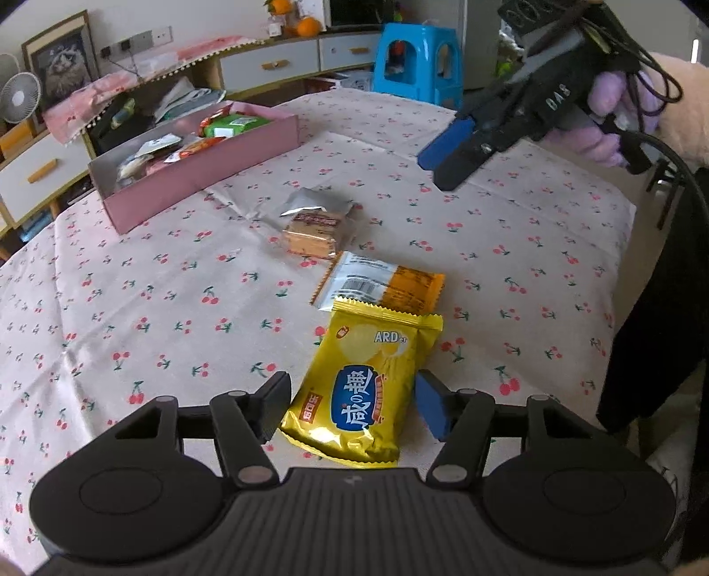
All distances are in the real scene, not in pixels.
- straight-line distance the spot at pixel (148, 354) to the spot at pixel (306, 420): 12.7 centimetres
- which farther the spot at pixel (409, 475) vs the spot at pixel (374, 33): The spot at pixel (374, 33)
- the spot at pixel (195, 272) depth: 23.8 centimetres
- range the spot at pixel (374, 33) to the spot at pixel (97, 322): 174.2 centimetres
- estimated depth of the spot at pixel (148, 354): 19.0 centimetres
